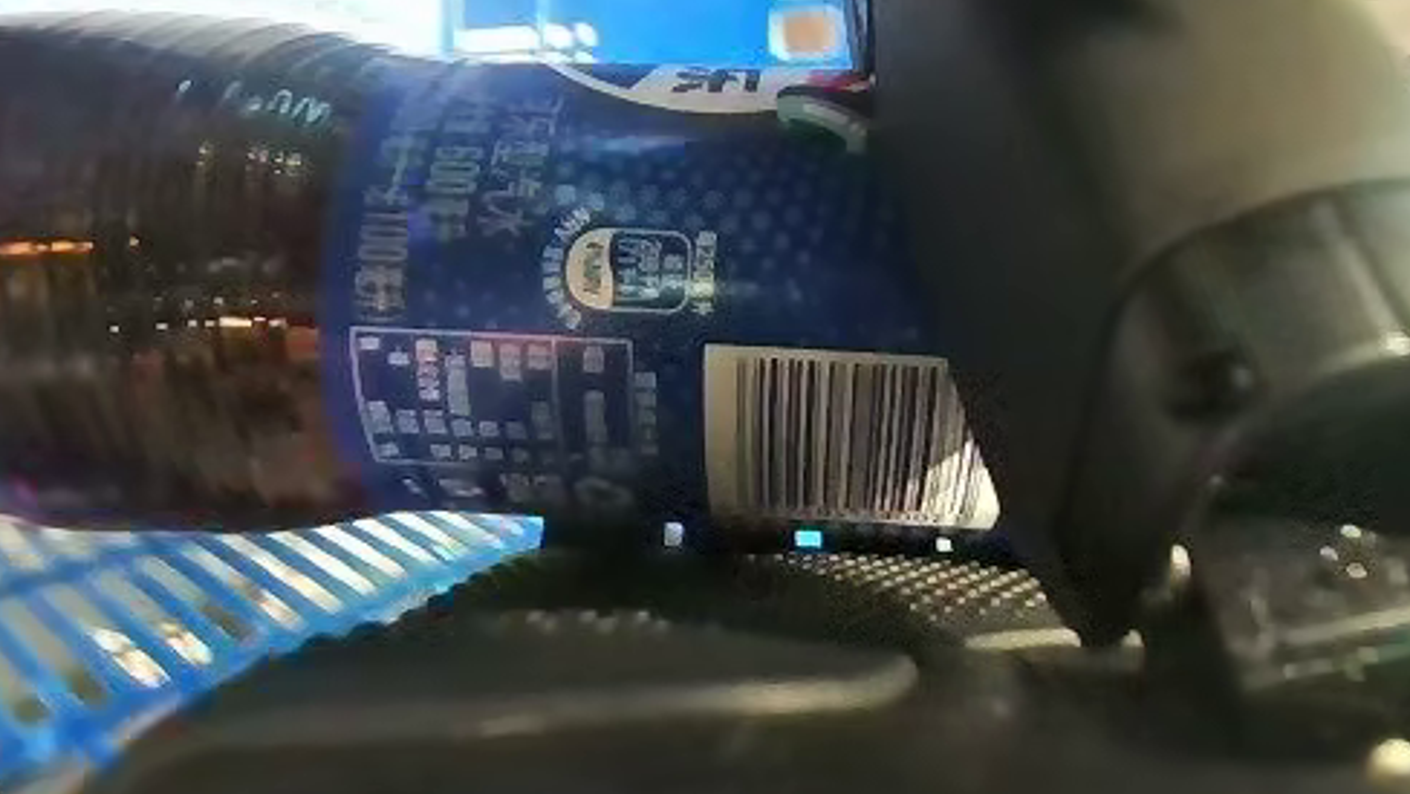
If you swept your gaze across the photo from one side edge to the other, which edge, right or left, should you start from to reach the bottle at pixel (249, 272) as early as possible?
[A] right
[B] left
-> B
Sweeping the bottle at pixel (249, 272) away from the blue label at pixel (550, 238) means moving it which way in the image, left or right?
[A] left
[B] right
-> A
